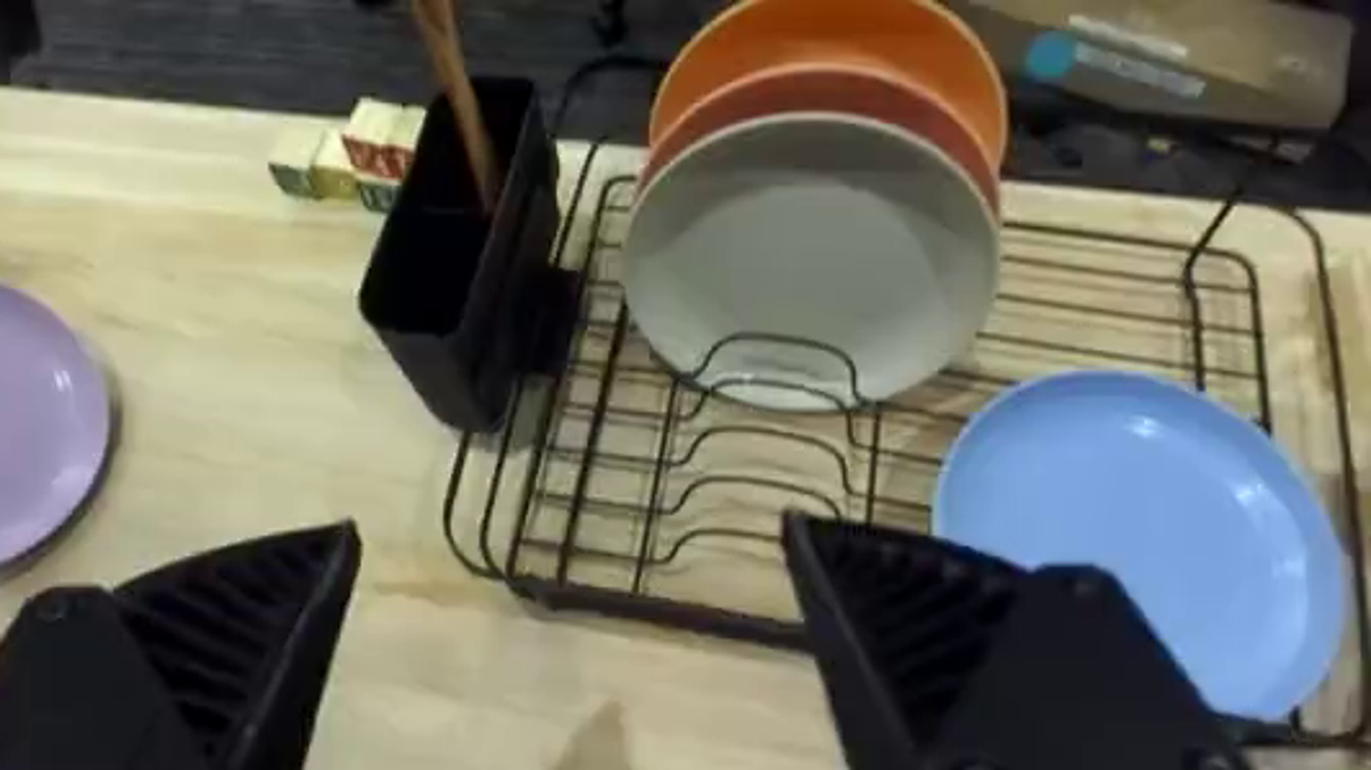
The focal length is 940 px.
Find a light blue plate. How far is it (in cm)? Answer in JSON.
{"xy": [1127, 526], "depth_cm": 45.5}
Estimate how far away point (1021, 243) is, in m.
0.556
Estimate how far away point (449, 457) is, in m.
0.527
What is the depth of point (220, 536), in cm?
51.7
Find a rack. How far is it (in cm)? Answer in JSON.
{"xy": [805, 490], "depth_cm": 50.1}
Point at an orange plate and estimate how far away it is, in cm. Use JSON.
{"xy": [831, 75], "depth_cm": 39.9}
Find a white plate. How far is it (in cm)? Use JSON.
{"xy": [805, 258], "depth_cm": 46.5}
